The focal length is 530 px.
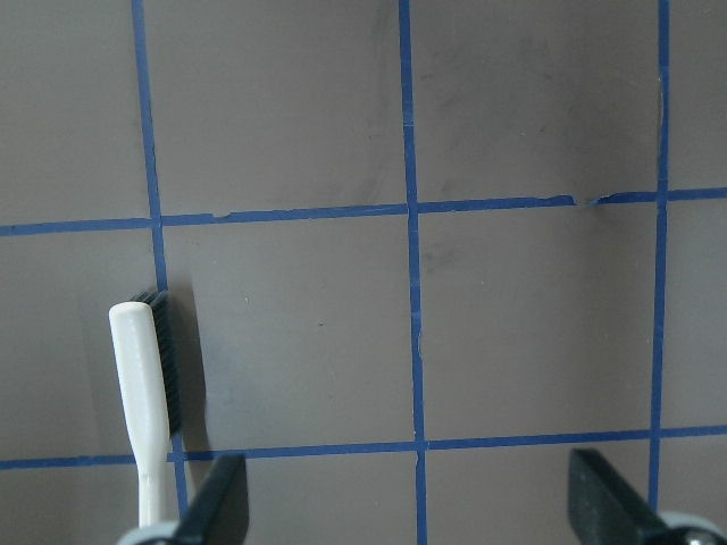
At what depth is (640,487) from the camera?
53.8 centimetres

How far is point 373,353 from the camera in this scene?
1.700ft

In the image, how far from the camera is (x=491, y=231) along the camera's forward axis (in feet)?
1.65

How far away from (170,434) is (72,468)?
0.12m

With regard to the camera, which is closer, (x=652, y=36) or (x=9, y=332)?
(x=652, y=36)

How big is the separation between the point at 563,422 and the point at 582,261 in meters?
0.16

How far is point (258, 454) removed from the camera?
0.53m

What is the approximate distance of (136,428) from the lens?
47.0cm

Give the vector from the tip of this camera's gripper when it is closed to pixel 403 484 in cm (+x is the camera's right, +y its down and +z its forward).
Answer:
(2.3, 16.0, 37.7)

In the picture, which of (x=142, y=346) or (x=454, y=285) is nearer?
(x=142, y=346)

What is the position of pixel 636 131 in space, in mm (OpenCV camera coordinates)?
(248, -129, 488)

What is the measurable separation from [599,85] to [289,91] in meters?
0.29

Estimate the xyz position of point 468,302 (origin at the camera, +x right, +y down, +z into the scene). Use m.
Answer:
(0.096, 0.033, 0.511)

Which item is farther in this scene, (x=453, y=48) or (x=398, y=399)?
(x=398, y=399)

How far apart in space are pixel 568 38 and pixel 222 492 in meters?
0.49

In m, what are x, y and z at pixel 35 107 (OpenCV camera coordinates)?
(-0.310, -0.150, 0.484)

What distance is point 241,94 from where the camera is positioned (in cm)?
48.3

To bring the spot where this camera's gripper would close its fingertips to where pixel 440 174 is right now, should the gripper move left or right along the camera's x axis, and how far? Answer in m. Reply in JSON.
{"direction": "right", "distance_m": 0.055}

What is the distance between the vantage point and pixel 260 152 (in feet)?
1.61

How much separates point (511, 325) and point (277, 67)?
1.080 ft

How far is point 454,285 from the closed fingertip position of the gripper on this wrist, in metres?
0.36

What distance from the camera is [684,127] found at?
48.7 cm

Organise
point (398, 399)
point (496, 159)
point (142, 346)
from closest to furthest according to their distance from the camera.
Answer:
point (142, 346) → point (496, 159) → point (398, 399)

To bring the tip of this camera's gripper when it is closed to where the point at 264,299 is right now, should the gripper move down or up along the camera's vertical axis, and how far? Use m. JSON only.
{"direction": "up", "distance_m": 0.031}

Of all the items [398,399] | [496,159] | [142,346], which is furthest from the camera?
[398,399]

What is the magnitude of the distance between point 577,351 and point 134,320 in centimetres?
41.5

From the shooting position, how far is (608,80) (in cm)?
48.2
